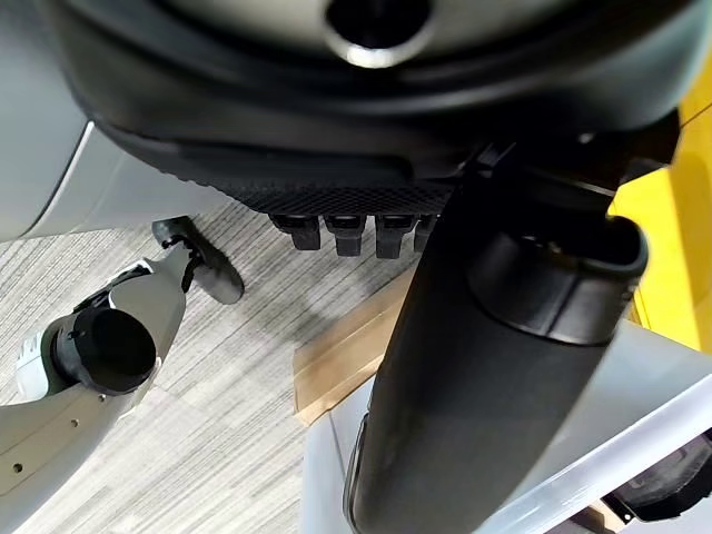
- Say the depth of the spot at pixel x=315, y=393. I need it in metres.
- 0.576 m
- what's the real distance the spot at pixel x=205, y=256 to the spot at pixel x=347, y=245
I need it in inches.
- 18.5 in
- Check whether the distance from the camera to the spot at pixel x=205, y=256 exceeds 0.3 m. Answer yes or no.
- yes
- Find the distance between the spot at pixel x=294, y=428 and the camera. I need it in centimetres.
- 78.8 cm
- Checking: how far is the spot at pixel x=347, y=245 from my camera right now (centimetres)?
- 19.0 cm
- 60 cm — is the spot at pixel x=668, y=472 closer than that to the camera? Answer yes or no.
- yes
